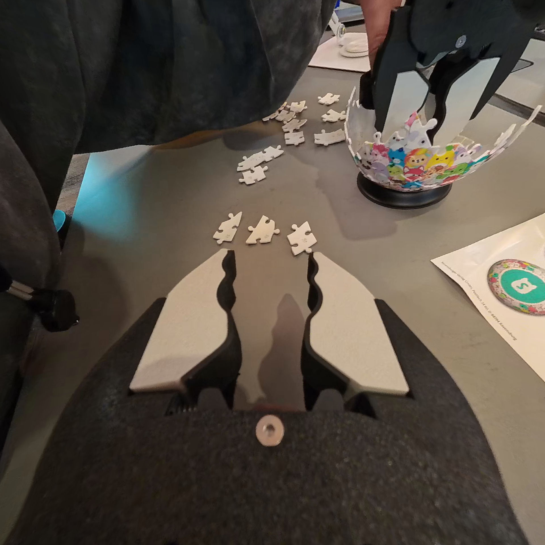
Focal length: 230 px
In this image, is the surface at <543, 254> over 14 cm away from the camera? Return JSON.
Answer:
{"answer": true}
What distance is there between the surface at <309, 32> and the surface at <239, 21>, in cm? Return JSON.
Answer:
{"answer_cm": 7.3}
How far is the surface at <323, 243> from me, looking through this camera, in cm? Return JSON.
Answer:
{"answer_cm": 22.2}
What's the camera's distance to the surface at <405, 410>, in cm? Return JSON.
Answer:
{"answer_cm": 5.7}
